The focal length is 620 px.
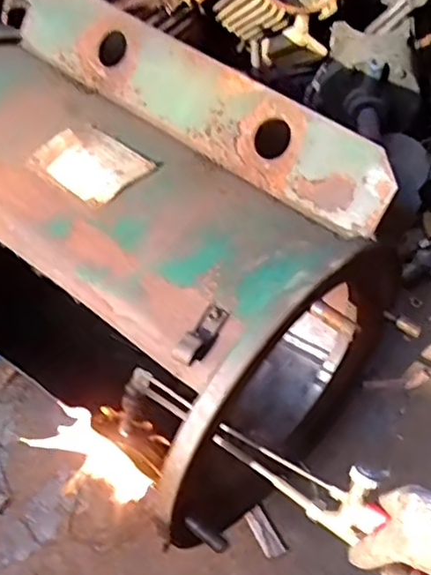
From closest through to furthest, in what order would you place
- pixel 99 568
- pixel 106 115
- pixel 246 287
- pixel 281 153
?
pixel 246 287 < pixel 281 153 < pixel 106 115 < pixel 99 568

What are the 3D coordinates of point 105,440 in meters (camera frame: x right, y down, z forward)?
(-0.126, 0.178, 0.723)

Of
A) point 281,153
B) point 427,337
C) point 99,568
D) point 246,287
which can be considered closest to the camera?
point 246,287

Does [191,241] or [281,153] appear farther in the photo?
[281,153]

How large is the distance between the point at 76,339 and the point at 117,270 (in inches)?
9.35

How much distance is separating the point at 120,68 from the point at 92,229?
0.796ft

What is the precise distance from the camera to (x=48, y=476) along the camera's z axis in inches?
33.98

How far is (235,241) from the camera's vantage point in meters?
0.56

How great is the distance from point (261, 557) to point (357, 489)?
0.926 feet

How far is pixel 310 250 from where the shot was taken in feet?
1.78

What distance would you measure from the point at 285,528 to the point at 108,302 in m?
0.42

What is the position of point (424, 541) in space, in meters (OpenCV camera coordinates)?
(0.170, 0.207, 0.472)

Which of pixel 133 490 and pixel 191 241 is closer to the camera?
pixel 191 241

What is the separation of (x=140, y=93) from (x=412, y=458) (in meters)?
0.58

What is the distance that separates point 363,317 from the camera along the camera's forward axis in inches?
27.96

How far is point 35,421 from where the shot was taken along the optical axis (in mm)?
896

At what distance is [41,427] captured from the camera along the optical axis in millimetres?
888

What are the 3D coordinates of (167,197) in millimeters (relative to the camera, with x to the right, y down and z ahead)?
(-42, -80, 594)

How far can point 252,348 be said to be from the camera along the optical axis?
0.50 metres

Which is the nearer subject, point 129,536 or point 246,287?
point 246,287

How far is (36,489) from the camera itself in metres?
0.85

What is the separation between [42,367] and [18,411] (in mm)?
160

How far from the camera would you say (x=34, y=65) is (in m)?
0.75
